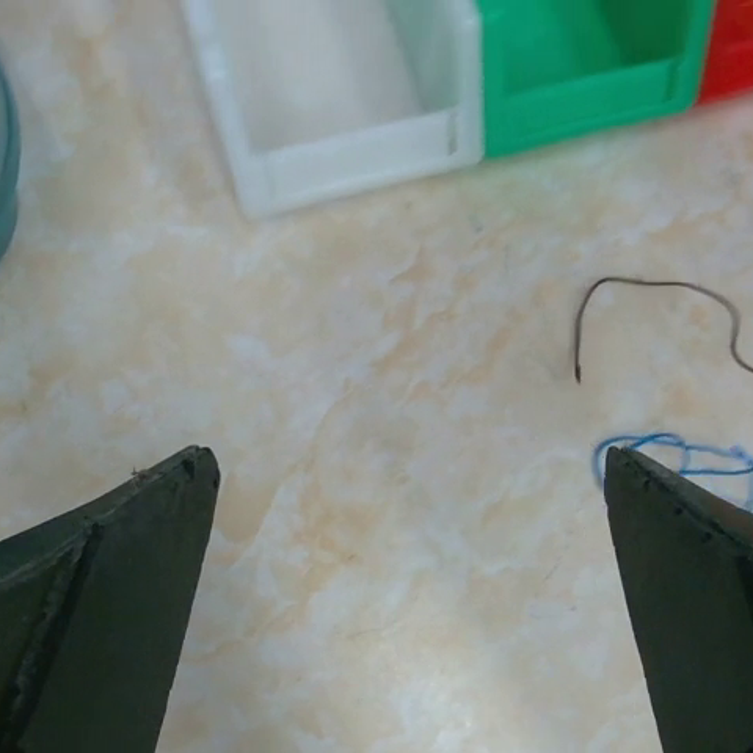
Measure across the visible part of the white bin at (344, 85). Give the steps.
True size ~ 12.3 cm
Opposite edges: (210, 108), (482, 108)
Size in pixels = 482 - 210 = 272 px
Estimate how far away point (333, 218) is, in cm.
35.0
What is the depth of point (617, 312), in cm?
36.1
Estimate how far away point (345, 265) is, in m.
0.35
